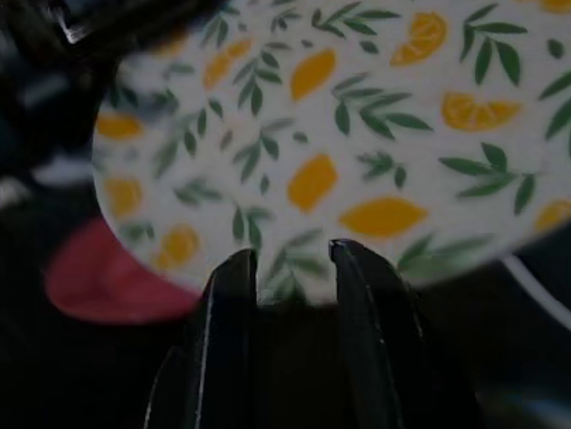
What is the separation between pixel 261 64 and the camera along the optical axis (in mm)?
206

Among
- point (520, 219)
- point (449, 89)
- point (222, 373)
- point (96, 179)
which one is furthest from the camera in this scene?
point (96, 179)

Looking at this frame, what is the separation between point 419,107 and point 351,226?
0.136ft

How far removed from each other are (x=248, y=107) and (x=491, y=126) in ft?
0.269

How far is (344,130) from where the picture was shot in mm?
173

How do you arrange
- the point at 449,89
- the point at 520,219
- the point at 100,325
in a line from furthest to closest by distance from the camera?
the point at 100,325 > the point at 449,89 > the point at 520,219

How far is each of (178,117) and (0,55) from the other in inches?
2.79

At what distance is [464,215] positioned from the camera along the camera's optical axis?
0.142 metres

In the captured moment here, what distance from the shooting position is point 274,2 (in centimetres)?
22.4

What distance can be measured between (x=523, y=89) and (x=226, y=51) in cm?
11.2

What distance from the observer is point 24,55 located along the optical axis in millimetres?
205

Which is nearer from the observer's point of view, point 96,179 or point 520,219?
point 520,219

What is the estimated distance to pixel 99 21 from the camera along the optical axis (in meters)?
0.212

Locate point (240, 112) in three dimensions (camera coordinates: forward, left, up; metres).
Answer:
(0.197, 0.016, 0.036)

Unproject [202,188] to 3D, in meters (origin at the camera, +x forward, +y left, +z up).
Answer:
(0.188, 0.028, 0.009)

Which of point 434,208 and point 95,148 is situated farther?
point 95,148

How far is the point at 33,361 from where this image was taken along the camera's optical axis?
345 millimetres

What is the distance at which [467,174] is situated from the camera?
0.148 meters

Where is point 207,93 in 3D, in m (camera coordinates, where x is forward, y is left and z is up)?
(0.209, 0.029, 0.046)

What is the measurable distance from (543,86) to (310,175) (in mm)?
67

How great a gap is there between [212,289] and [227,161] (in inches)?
4.07

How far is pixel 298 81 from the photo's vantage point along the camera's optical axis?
19.3 centimetres

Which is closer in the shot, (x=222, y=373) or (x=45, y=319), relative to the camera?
(x=222, y=373)
